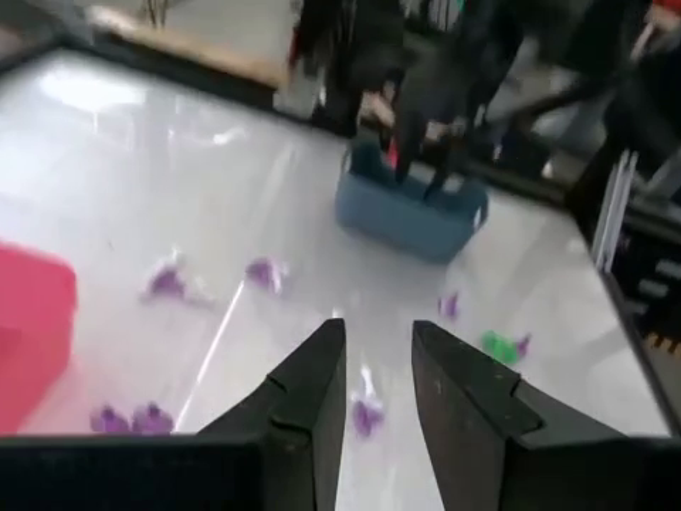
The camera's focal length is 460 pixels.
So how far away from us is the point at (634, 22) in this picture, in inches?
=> 11.8 inches
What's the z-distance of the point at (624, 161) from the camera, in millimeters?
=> 583 millimeters
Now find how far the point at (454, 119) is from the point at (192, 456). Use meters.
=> 0.361 meters
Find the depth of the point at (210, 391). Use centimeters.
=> 30.3 centimeters
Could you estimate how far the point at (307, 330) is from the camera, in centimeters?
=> 36.3 centimeters
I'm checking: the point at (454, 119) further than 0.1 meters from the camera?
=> yes
